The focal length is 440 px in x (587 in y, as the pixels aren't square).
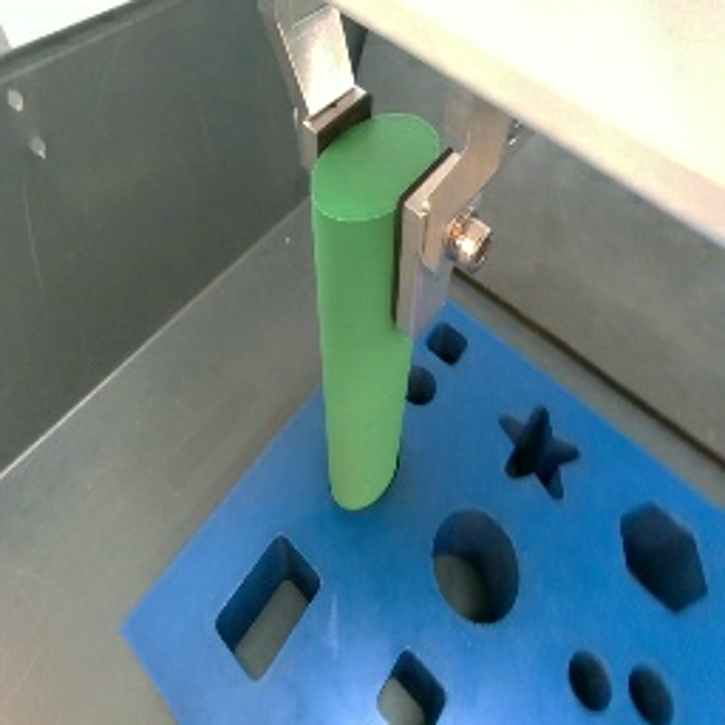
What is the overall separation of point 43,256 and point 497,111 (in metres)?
0.274

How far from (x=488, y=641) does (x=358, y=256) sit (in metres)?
0.154

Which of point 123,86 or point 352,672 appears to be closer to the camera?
point 352,672

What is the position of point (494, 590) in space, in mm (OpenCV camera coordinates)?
(78, 95, 244)

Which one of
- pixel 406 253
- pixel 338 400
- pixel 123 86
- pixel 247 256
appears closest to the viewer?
pixel 406 253

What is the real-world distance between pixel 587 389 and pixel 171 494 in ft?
0.984

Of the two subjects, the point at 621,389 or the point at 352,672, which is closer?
the point at 352,672

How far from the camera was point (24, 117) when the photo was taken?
0.237 meters

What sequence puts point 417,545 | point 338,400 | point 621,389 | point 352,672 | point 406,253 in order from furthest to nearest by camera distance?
point 621,389, point 417,545, point 352,672, point 338,400, point 406,253

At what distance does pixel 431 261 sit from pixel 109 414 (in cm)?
26.7

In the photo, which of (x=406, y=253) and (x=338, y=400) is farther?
(x=338, y=400)

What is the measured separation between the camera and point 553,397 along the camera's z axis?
0.867 feet

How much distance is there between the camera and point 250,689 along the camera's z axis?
185mm

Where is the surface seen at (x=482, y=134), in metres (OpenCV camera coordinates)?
(0.028, -0.038, 0.097)

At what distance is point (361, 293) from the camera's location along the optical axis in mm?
126

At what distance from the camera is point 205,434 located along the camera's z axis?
0.296 metres

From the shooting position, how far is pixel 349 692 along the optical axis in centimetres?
18.6

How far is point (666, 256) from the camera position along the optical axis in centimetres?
30.9

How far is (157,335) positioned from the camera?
0.334 meters

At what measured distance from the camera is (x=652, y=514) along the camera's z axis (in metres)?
0.237

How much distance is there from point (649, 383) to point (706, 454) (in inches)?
2.03

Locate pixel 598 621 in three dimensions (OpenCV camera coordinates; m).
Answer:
(0.115, 0.091, 0.205)

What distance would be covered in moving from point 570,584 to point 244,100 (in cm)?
32.5
